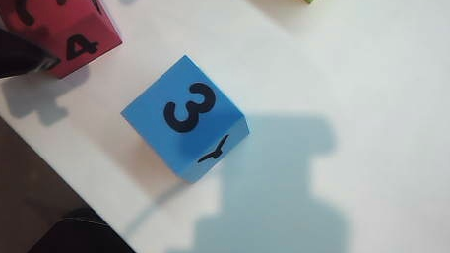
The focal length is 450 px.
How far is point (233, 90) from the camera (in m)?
0.300
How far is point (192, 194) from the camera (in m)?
0.292
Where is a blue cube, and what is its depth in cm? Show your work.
Location: (183, 114)
Edges: (155, 149), (220, 91)
Size in pixels = sqrt((220 - 155)^2 + (149 - 91)^2) = 87 px
Physical size: about 4.9 cm
Distance from the camera = focal length * physical size / size in pixels = 450 * 4.9 / 87 = 25.3 cm
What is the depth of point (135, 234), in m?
0.291
